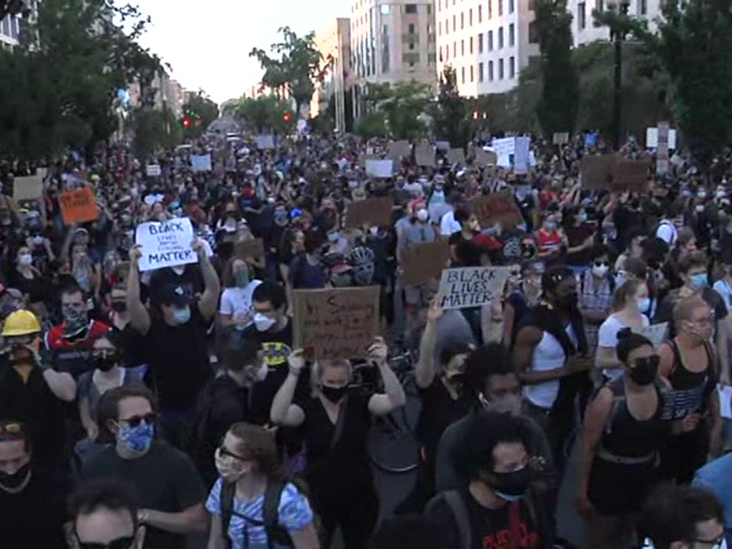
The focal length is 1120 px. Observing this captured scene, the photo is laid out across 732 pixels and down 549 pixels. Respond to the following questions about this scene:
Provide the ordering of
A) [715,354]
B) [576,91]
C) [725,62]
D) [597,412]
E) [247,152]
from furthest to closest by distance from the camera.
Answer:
[247,152] → [576,91] → [725,62] → [715,354] → [597,412]

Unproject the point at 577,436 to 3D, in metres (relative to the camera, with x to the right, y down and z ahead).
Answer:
(1.29, 0.99, 6.81)

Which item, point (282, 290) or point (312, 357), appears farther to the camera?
point (282, 290)

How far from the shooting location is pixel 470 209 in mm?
12773

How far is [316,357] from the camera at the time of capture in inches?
211

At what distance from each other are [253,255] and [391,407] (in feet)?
19.3

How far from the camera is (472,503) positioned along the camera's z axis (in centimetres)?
386

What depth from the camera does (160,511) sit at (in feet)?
14.4

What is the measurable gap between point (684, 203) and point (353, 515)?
35.0ft

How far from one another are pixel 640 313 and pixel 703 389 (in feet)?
3.90

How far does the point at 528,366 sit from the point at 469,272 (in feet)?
2.35

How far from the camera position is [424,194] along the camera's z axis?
18.6 metres

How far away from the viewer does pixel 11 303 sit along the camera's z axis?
850 centimetres

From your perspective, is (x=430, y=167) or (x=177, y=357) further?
(x=430, y=167)

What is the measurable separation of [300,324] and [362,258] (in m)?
6.00

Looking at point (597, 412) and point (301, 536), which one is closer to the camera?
point (301, 536)

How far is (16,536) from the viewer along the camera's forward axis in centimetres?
423

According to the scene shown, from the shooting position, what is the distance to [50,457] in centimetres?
566

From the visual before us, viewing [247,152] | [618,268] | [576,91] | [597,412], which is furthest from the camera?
[247,152]

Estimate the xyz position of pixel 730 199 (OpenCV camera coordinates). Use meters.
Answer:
(4.82, -0.99, 14.76)

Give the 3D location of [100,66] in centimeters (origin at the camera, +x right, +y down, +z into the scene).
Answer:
(-831, -652, 3494)

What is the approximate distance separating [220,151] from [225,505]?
42.5 meters

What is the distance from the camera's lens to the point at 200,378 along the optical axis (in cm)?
691
